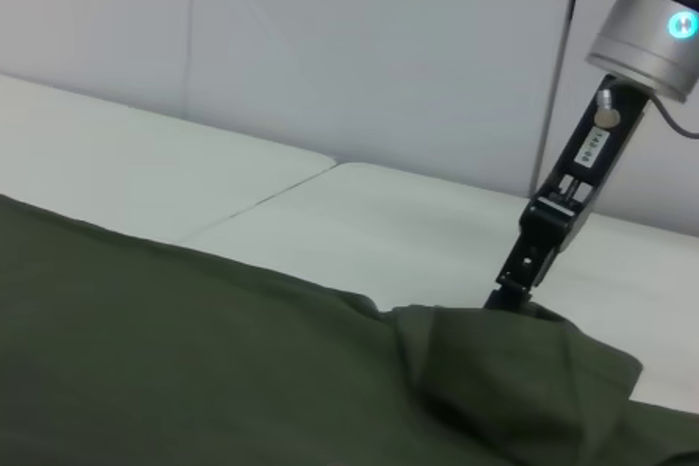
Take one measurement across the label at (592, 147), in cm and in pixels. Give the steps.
Actual size: about 2.0 cm
Endpoints: (583, 164), (602, 130)
Apparent size = sqrt((602 - 583)^2 + (164 - 130)^2) = 39 px
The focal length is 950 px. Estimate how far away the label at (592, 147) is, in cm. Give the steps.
Distance = focal length * actual size / apparent size = 950 * 2.0 / 39 = 48.7 cm
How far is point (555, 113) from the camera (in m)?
0.82
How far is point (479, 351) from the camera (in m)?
0.50
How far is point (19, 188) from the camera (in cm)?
77.9
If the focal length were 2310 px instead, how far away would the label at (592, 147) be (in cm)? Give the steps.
Distance = focal length * actual size / apparent size = 2310 * 2.0 / 39 = 118.5 cm
